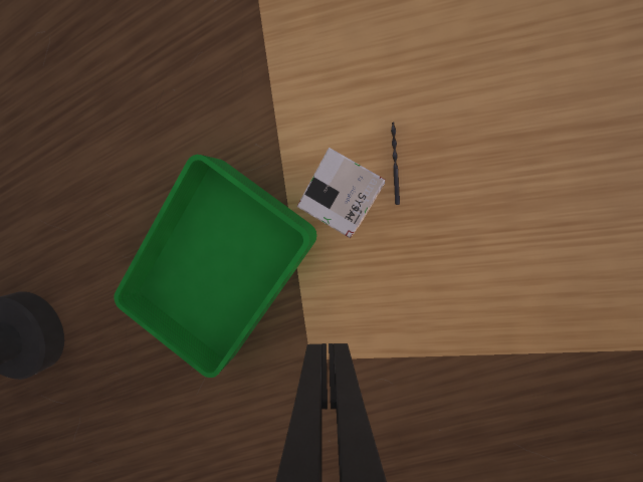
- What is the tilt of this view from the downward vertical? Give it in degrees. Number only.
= 13
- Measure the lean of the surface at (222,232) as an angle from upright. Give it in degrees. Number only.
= 90
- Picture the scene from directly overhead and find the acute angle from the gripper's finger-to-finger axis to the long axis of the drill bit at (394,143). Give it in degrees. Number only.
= 87
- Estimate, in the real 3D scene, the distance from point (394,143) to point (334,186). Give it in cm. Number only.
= 10.1
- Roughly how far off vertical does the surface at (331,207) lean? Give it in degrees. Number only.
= 90
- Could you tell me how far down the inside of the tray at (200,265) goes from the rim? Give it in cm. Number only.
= 2.7
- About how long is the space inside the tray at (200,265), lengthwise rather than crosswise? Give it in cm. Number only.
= 14.9
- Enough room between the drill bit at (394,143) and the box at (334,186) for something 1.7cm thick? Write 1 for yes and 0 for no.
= 0
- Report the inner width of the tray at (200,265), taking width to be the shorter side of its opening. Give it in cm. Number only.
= 10.8
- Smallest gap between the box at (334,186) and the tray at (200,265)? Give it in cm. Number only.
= 2.1
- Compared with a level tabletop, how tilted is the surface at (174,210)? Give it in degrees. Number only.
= 90
